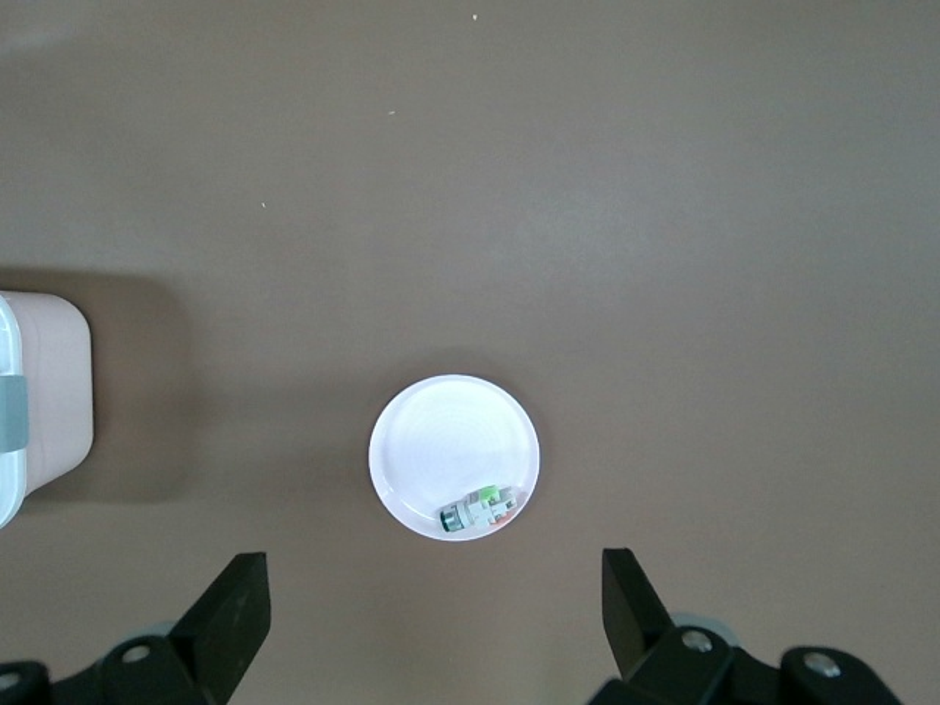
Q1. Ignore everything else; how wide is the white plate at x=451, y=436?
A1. 18.3 cm

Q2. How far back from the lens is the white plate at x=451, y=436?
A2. 62.6 cm

